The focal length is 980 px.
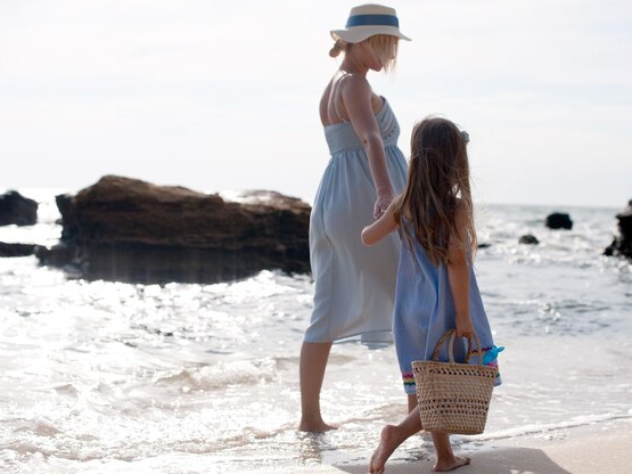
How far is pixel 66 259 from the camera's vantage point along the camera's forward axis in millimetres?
15286

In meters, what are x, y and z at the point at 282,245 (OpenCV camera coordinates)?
(-0.51, 0.13, 15.14)

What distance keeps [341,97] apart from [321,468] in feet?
5.92

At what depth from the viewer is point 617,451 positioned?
4248 millimetres

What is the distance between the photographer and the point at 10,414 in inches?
212

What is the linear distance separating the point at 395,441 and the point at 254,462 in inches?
32.1

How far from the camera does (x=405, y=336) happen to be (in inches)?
156

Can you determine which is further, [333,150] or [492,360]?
[333,150]

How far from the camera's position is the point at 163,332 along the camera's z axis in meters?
8.92

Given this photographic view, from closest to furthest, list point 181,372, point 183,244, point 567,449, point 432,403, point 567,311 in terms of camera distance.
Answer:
point 432,403 → point 567,449 → point 181,372 → point 567,311 → point 183,244

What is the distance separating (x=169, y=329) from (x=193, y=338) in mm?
493

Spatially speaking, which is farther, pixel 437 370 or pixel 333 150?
pixel 333 150

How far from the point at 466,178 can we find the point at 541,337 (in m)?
5.56

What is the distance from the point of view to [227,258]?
14672mm

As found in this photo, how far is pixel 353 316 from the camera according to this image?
4.88 metres

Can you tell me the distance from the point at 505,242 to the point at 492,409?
2499 cm

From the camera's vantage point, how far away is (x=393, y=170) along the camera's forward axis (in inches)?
192

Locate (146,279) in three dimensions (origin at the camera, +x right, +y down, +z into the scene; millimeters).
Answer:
(-2273, 572, 13206)

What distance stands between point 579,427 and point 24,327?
17.0 feet

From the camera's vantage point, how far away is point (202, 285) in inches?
508

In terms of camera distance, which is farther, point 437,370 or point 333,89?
point 333,89

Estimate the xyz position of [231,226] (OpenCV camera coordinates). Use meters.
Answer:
(-1.28, -0.16, 14.95)

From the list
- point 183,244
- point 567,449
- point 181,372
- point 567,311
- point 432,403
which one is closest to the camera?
point 432,403
